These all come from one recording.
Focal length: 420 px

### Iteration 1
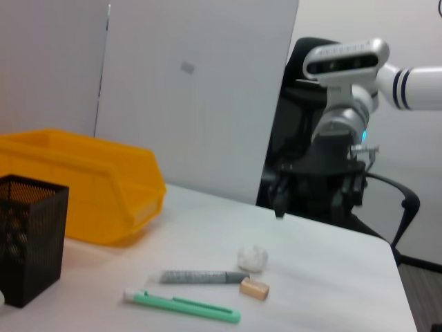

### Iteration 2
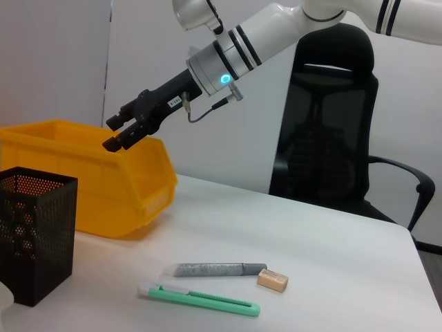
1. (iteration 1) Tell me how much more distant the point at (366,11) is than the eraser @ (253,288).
172.4 centimeters
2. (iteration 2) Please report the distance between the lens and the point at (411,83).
223.9 centimeters
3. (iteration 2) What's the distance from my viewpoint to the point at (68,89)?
78.7 centimeters
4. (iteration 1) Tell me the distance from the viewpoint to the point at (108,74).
92.9 centimeters
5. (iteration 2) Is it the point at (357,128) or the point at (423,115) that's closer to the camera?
The point at (357,128)
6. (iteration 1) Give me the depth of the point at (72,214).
56.5 centimeters
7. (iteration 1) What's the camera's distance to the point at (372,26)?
224.0 centimeters
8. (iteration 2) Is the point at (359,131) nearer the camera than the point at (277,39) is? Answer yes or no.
No
